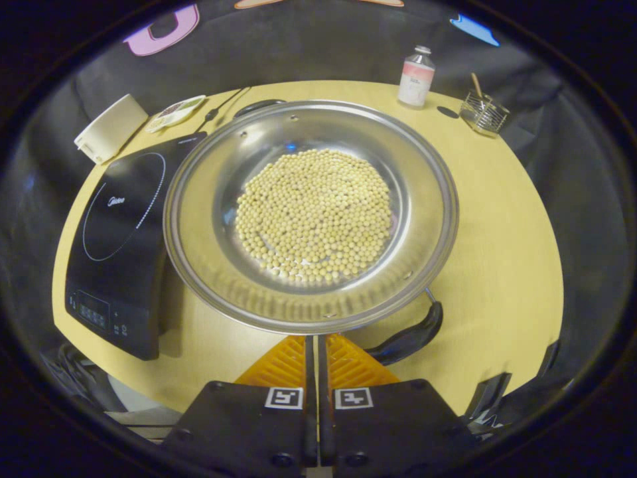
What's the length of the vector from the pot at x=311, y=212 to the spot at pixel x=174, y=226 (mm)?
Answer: 124 millimeters
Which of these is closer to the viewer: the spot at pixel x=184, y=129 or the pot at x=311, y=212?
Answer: the pot at x=311, y=212
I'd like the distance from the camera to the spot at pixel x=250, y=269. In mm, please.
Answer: 174 millimeters
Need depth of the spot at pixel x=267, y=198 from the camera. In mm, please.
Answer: 205 millimeters
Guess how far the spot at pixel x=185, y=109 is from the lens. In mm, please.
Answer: 344 millimeters
